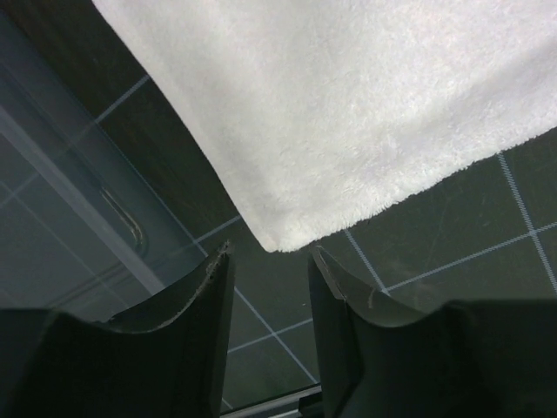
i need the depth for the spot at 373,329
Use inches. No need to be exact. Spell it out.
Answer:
Two inches.
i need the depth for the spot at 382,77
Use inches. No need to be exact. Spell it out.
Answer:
Seven inches.
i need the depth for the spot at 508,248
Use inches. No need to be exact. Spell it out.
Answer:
Nine inches.
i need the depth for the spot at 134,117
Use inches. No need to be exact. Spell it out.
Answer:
Nine inches.
